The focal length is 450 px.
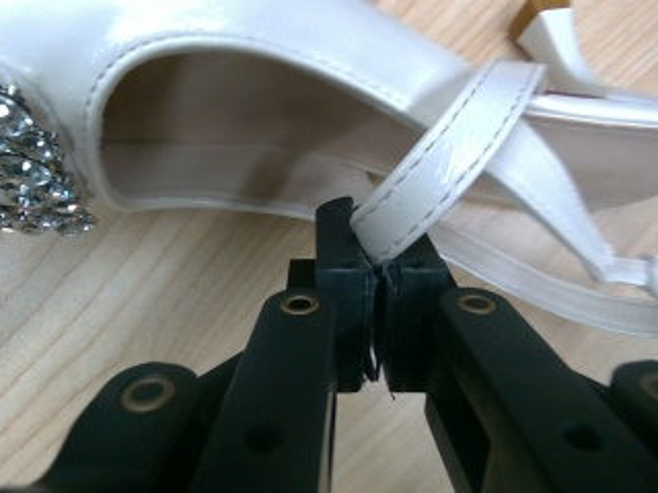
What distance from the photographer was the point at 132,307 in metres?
0.143

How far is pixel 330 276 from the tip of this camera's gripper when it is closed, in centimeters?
3.0

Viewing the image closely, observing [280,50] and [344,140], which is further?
[344,140]

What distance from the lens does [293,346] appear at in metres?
0.067

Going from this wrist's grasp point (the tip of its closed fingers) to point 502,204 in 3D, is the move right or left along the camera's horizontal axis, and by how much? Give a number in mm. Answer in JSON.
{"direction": "right", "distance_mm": 50}

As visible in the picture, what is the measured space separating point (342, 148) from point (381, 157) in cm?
1.3

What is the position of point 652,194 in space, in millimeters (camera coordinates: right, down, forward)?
(108, -17, 146)

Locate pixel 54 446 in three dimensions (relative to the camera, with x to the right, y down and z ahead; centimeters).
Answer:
(-8.6, 6.3, 13.9)

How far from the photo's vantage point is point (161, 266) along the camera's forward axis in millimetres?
144

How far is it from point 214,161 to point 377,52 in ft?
0.229

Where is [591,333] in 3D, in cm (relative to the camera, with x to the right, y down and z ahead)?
(9.4, 3.1, 15.8)

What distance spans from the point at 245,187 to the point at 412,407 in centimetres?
9.1

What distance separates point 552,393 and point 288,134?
4.11 inches

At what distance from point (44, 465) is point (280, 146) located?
0.408ft

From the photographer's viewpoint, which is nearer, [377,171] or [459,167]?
[459,167]

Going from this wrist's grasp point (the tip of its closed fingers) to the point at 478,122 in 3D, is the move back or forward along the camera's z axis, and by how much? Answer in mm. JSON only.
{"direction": "back", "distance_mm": 38}

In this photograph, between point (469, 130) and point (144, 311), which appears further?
point (144, 311)

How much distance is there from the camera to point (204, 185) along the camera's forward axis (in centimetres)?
12.8

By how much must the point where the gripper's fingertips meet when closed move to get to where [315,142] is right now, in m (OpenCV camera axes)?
(-0.015, -0.035, 0.029)

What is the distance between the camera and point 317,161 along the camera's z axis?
14.3cm

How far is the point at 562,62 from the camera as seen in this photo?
0.499ft

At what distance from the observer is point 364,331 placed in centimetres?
8.7

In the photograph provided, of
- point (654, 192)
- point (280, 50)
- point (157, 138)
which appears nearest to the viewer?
point (280, 50)

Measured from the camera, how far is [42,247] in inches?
5.54

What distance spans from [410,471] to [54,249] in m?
0.137

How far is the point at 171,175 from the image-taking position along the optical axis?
12.3 centimetres

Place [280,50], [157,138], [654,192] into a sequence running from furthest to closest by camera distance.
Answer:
[654,192], [157,138], [280,50]
